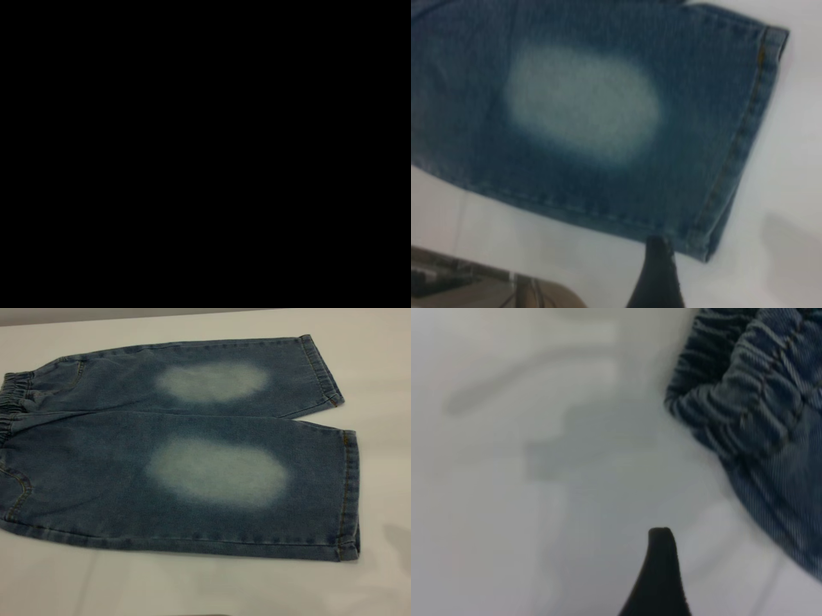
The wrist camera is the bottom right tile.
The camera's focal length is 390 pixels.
The actual distance between the spot at pixel 644,392 and the spot at pixel 641,395 is close to 0.3 centimetres.
Looking through the camera, the spot at pixel 586,487 is about 27.2 centimetres away.
The spot at pixel 644,392 sits 26.5 centimetres from the camera.
The spot at pixel 539,358 sits 26.0 centimetres from the camera.
The z-distance from the camera to the spot at pixel 641,395 is 26.5 centimetres.
The Euclidean distance from the spot at pixel 587,411 to the spot at pixel 667,317 measures 8.1 centimetres.
